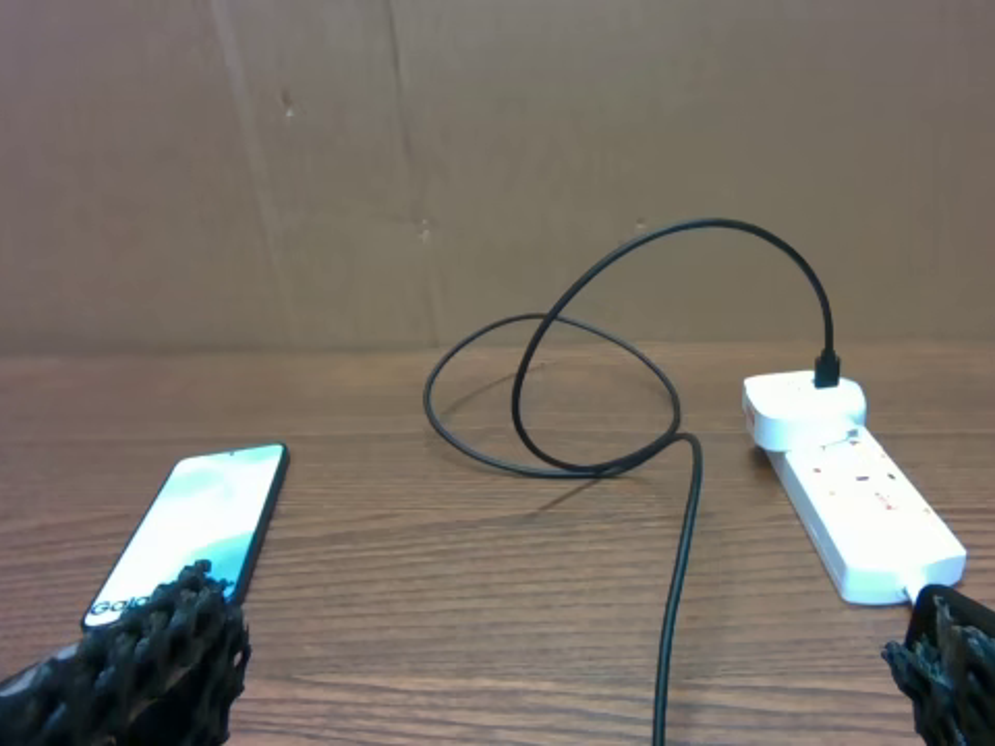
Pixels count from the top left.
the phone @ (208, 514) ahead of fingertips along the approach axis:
26 centimeters.
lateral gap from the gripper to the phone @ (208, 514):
23 centimeters left.
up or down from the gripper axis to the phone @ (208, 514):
Down.
